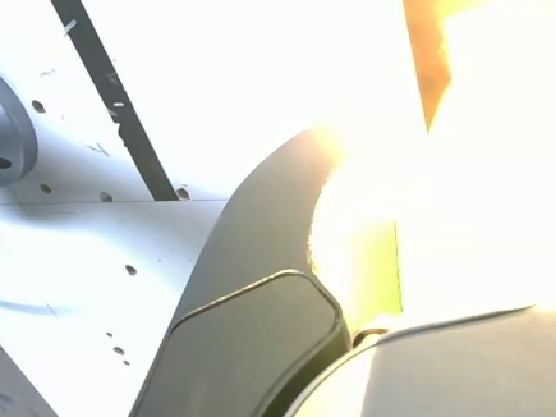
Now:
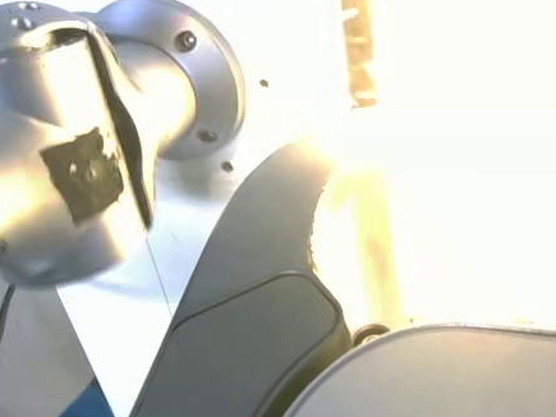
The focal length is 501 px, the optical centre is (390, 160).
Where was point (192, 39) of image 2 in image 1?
out of view
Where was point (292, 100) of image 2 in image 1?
[66, 118]
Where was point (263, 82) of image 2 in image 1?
[37, 104]
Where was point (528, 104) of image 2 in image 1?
[260, 93]
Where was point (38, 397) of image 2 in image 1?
hidden
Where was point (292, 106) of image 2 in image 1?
[69, 124]
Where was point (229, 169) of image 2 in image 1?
[48, 191]
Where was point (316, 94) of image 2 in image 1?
[82, 109]
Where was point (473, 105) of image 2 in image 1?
[213, 101]
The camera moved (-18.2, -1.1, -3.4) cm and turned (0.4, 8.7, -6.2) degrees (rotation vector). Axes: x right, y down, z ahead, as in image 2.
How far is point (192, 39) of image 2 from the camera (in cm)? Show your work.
Same point in image 1: out of view, so can't triangulate
Estimated depth ≈ 28.6 cm
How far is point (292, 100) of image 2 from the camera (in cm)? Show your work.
Same point in image 1: (66, 118)
Lens distortion: small
With the camera's turn undone = (66, 118) rotated by (-0.4, -8.7, 6.2) degrees = (-47, 73)
Shift in x = -47 - 292 = -339 px
Pixels from centre = -47 - 390 = -437 px
Depth = (focal length * move right - pixels from centre * move ahead) / shift = (501 * (-18.2) - (-437) * (-3.4)) / (-339) = (-9118.2 - 1485.8) / (-339) = -10604 / (-339) = 31.3 cm
